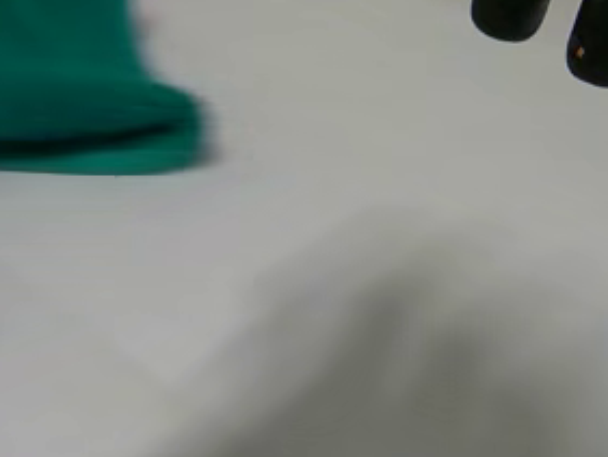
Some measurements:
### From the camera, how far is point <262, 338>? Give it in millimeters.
222

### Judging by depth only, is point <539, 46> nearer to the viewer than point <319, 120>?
No

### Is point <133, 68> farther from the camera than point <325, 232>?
Yes

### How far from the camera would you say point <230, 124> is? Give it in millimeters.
327

